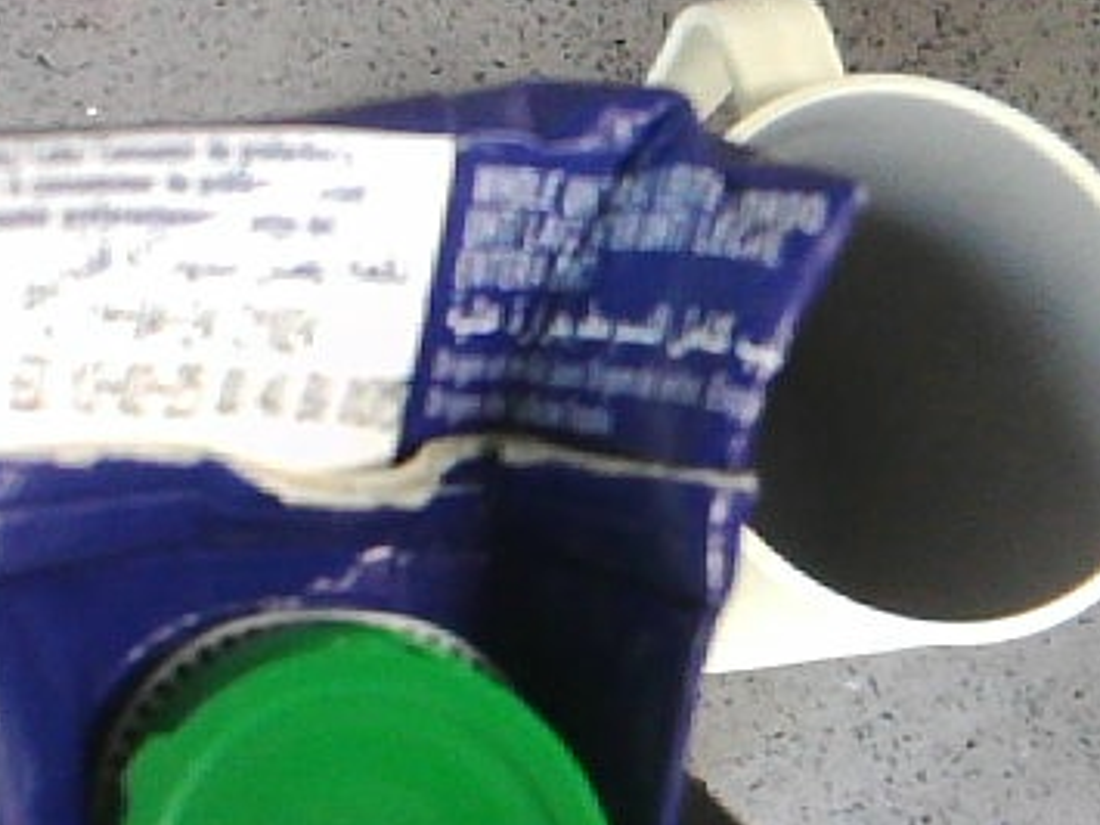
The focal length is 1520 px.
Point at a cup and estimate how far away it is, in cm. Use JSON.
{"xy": [977, 432], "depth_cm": 25.6}
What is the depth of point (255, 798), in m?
0.081
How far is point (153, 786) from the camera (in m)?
0.080
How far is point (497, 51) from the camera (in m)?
0.321
